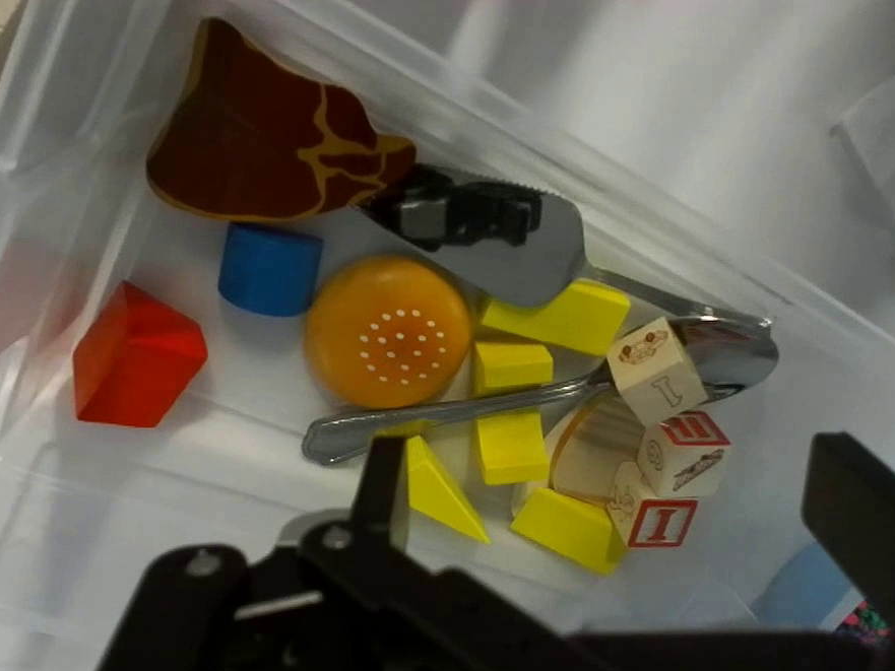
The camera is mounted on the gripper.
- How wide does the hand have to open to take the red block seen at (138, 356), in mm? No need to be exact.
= 43
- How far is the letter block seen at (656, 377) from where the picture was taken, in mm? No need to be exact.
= 321
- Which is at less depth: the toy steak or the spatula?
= toy steak
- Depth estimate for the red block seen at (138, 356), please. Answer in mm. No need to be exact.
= 272
